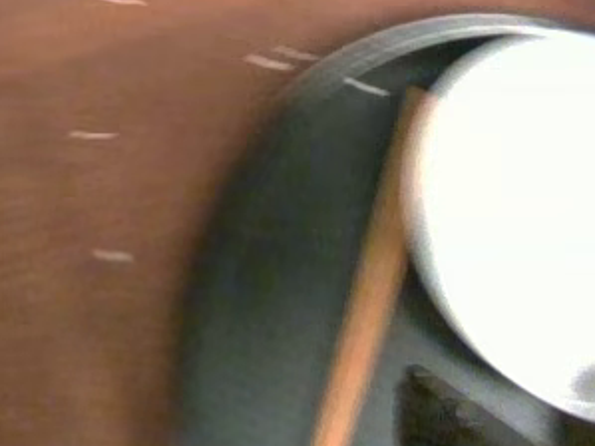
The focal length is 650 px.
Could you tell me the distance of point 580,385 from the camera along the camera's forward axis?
1.128 ft

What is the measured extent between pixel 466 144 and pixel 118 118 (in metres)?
0.181

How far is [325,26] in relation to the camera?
0.351m

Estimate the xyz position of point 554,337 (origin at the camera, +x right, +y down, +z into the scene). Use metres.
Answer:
(0.124, 0.056, 0.350)

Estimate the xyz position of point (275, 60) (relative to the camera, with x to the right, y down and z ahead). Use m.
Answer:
(-0.012, -0.086, 0.341)

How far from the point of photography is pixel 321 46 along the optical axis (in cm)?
34.9

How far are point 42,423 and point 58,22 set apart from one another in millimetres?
197

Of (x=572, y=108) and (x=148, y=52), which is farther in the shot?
(x=572, y=108)

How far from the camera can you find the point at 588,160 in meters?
0.369

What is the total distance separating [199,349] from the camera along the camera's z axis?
30.7 centimetres

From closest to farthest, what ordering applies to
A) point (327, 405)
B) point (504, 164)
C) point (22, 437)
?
point (22, 437), point (327, 405), point (504, 164)

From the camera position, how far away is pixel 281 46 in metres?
0.343

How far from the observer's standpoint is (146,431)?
29.7 cm

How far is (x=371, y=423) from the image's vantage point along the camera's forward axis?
12.69 inches

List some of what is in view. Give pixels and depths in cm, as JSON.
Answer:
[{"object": "wooden chopstick", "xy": [355, 353], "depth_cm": 32.5}, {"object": "pale grey plate", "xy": [584, 233], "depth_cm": 36.3}]

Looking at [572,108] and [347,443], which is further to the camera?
[572,108]

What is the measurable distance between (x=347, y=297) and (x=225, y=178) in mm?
83

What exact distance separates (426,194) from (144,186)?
138 mm
